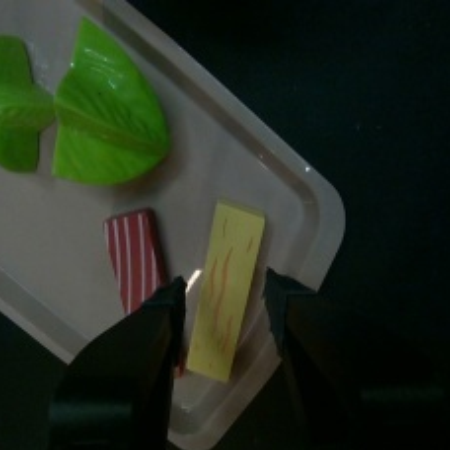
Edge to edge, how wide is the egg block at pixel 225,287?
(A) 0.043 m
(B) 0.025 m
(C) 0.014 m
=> B
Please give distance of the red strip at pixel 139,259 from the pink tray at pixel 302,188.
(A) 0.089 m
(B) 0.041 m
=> A
